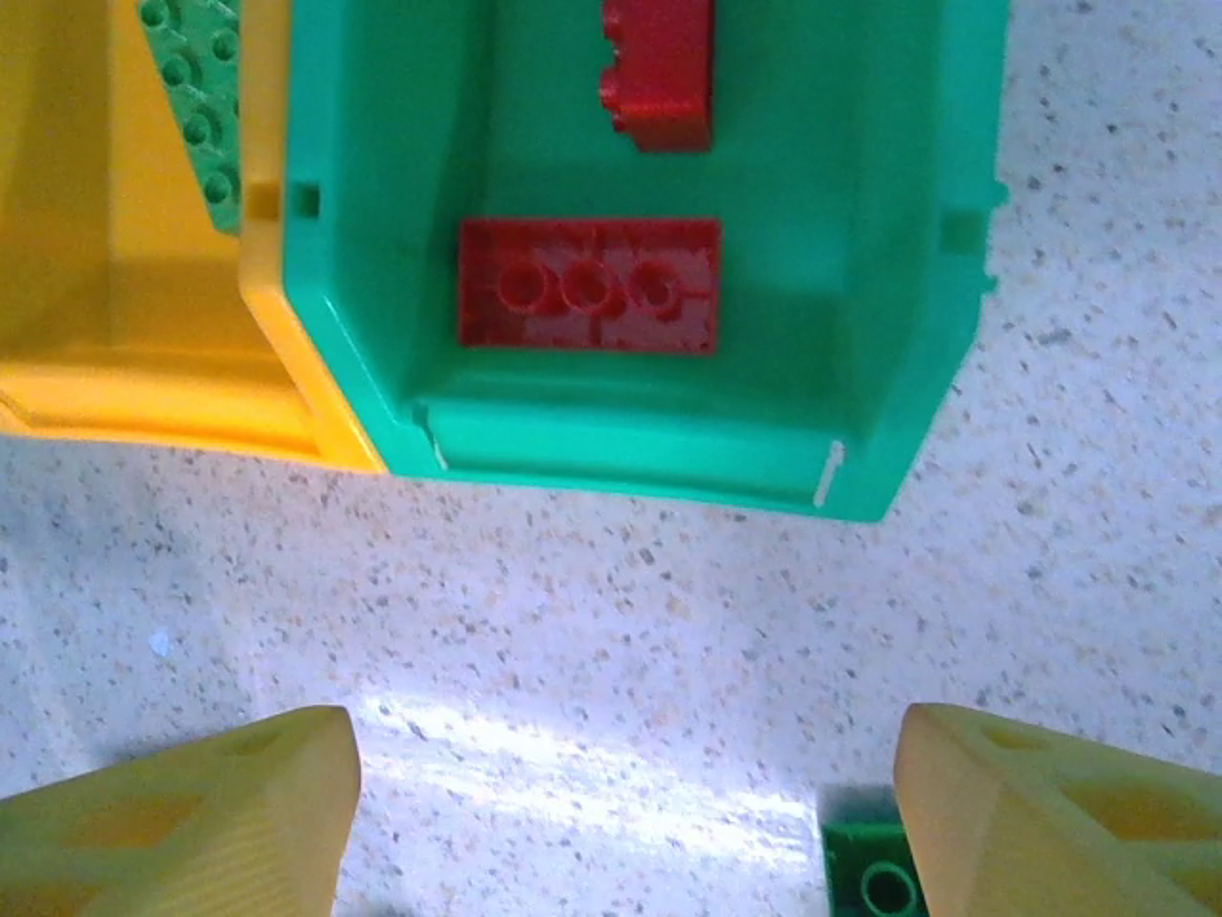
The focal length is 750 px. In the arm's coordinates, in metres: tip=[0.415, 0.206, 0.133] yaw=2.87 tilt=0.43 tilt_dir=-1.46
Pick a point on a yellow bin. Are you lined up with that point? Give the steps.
Yellow bin: at (98, 287)
Going straight down, the gripper lands at: (693, 561)
Gap right in the image ≈ -0.178 m
Gap up in the image ≈ 0.081 m
Image right, in the arm's axes = (cos(yaw), sin(yaw)) = (cos(2.87), sin(2.87)) = (-0.963, 0.268)
Image up, in the arm's axes = (-sin(yaw), cos(yaw)) = (-0.268, -0.963)
Move = gap right × image right + gap up × image up = -0.178 × (-0.963, 0.268) + 0.081 × (-0.268, -0.963) = (0.150, -0.126) m
Target = tip + move = (0.415, 0.206) + (0.150, -0.126) = (0.565, 0.080) m
Length of the move = √(0.150² + (-0.126)²) = 0.196 m
Lined up (within 0.02 m)? 0.196 ≥ 0.02, so no
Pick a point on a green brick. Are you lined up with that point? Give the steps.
Green brick: at (191, 98)
Going straight down, the gripper lands at: (693, 561)
Gap right in the image ≈ -0.131 m
Gap up in the image ≈ 0.127 m
Image right, in the arm's axes = (cos(yaw), sin(yaw)) = (cos(2.87), sin(2.87)) = (-0.963, 0.268)
Image up, in the arm's axes = (-sin(yaw), cos(yaw)) = (-0.268, -0.963)
Move = gap right × image right + gap up × image up = -0.131 × (-0.963, 0.268) + 0.127 × (-0.268, -0.963) = (0.092, -0.157) m
Target = tip + move = (0.415, 0.206) + (0.092, -0.157) = (0.507, 0.049) m
Length of the move = √(0.092² + (-0.157)²) = 0.182 m
Lined up (within 0.02 m)? 0.182 ≥ 0.02, so no
